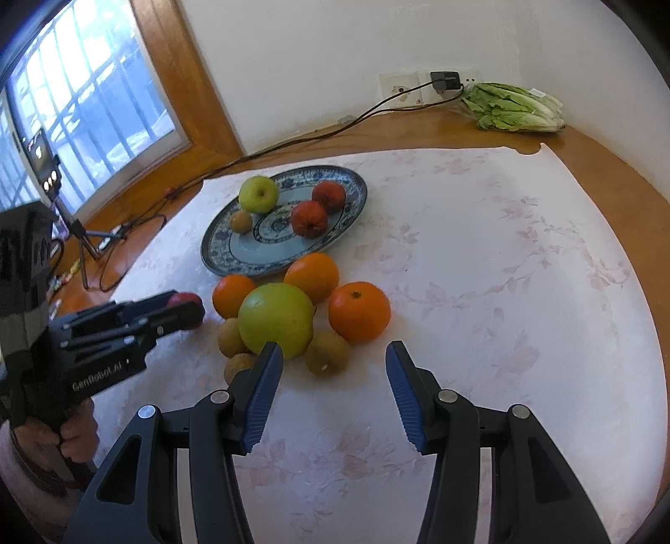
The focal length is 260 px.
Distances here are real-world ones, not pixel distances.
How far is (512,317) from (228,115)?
0.580m

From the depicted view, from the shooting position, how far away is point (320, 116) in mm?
469

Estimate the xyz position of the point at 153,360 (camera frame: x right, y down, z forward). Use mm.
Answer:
(-164, 70, 181)

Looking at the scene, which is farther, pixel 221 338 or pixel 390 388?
pixel 221 338

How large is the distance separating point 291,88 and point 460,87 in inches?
13.77

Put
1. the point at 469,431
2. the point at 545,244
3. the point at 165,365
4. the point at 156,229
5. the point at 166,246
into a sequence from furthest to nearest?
the point at 156,229 → the point at 166,246 → the point at 165,365 → the point at 545,244 → the point at 469,431

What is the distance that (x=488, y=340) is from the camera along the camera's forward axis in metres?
0.128

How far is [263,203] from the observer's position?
0.817 feet

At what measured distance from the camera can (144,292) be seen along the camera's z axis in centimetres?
25.4

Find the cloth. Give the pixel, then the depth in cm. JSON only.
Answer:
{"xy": [524, 272], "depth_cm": 14.5}

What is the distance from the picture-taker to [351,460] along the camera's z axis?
10.8 centimetres

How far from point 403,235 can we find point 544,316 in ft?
0.409

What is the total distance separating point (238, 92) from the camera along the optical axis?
1.288 ft

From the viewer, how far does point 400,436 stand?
0.111 meters

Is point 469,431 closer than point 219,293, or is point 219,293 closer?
point 469,431

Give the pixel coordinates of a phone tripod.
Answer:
[80, 234]

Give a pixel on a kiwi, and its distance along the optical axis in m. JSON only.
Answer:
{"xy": [328, 352], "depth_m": 0.132}

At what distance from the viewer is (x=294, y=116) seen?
0.461 metres

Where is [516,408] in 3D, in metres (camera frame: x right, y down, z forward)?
(0.060, 0.042, 0.063)

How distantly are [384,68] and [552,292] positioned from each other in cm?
53.5
